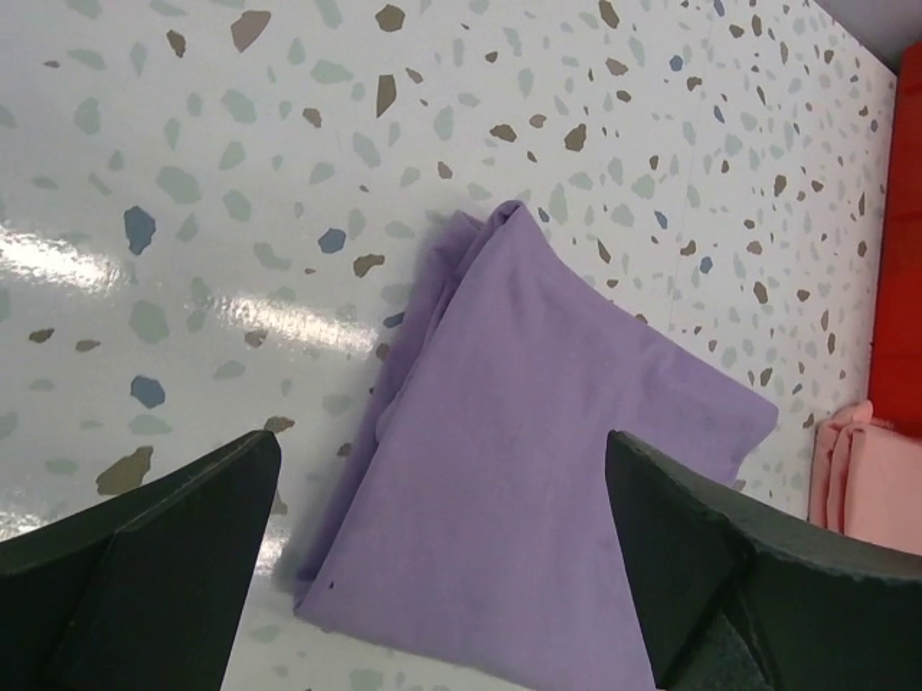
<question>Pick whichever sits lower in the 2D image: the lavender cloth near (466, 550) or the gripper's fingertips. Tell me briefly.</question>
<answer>In the 2D image, the lavender cloth near (466, 550) appears lower than the gripper's fingertips.</answer>
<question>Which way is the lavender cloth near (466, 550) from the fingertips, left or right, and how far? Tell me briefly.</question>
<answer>Close to 0.6 cm right.</answer>
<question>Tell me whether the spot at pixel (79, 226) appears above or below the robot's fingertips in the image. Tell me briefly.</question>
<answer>The spot at pixel (79, 226) appears above the robot's fingertips in the image.</answer>
